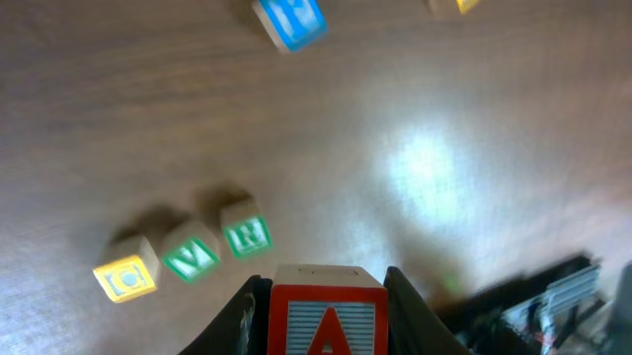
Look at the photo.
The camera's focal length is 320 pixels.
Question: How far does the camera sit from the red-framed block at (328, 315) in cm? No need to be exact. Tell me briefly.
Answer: 7 centimetres or so.

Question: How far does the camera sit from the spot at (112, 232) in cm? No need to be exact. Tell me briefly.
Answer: 23 centimetres or so.

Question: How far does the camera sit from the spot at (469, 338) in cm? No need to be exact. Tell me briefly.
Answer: 40 centimetres or so.

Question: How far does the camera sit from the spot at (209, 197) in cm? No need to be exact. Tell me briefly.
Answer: 25 centimetres or so.

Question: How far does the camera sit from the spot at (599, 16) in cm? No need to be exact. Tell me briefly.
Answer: 32 centimetres or so.

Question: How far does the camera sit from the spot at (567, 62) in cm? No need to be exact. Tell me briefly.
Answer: 32 centimetres or so.

